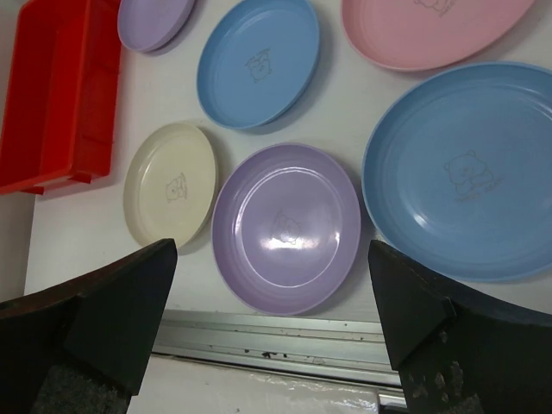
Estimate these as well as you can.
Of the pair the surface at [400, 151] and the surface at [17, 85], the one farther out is the surface at [17, 85].
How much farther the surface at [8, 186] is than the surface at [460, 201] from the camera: 31.6 cm.
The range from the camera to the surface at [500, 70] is 30.6 cm.
